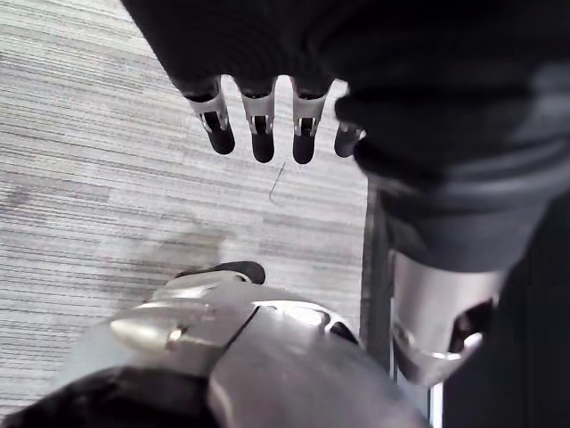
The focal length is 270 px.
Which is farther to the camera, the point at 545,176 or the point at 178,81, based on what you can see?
the point at 178,81

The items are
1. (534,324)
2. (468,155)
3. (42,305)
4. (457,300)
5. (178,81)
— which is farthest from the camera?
(534,324)

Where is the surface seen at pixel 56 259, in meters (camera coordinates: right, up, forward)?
(-0.435, -0.070, 0.497)

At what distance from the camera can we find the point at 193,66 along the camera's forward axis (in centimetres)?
8.8

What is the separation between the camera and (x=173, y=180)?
1.879 feet

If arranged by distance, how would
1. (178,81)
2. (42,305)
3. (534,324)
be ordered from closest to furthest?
(178,81) < (42,305) < (534,324)

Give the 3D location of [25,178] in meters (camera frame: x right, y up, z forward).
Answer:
(-0.500, 0.081, 0.503)

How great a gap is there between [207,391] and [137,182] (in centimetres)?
56.4

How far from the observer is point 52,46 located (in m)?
0.55

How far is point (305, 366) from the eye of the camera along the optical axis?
104 millimetres

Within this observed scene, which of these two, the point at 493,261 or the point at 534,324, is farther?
the point at 534,324

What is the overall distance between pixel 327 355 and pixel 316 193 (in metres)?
0.56

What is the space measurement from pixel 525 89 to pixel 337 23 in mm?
37

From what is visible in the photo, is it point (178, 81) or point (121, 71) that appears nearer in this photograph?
point (178, 81)

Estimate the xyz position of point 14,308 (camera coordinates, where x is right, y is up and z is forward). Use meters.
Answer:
(-0.489, -0.151, 0.469)

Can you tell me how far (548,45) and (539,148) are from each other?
0.063 feet

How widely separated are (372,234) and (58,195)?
2.188 feet

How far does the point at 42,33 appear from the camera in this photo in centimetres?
54.3

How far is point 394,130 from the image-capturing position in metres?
0.06

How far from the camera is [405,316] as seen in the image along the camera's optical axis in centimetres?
9.1

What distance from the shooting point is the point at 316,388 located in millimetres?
94

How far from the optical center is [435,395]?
476 millimetres

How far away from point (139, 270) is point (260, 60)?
554 mm
